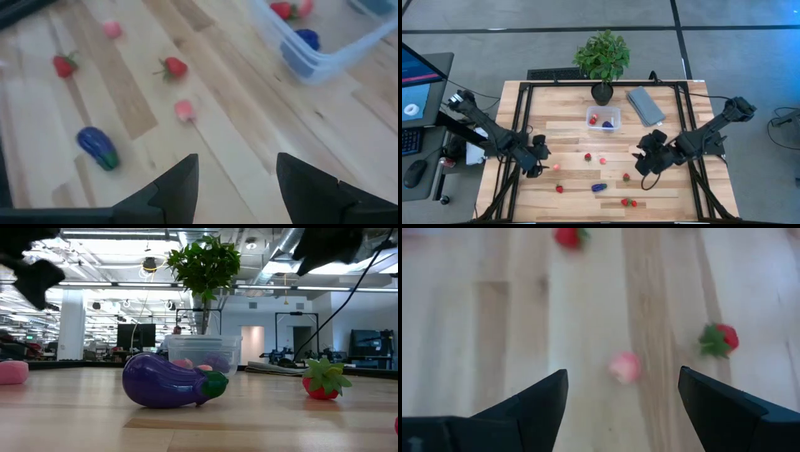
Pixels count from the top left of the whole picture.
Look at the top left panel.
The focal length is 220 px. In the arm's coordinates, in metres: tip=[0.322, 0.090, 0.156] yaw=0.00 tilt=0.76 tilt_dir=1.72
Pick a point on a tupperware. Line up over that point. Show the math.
Tupperware: at (339, 34)
Where the gripper would land: (246, 191)
Gap right in the image ≈ 0.153 m
Gap up in the image ≈ 0.230 m
Image right, in the arm's axes = (cos(yaw), sin(yaw)) = (cos(0.00), sin(0.00)) = (1.000, 0.000)
Image up, in the arm's axes = (-sin(yaw), cos(yaw)) = (0.000, 1.000)
Move = gap right · image right + gap up · image up = 0.153 · (1.000, 0.000) + 0.230 · (0.000, 1.000) = (0.153, 0.230) m
New position = tip + move = (0.322, 0.090) + (0.153, 0.230) = (0.475, 0.320) m
Distance to move = √(0.153² + 0.230²) = 0.276 m
Already lined up (within 0.02 m)? 0.276 ≥ 0.02, so no
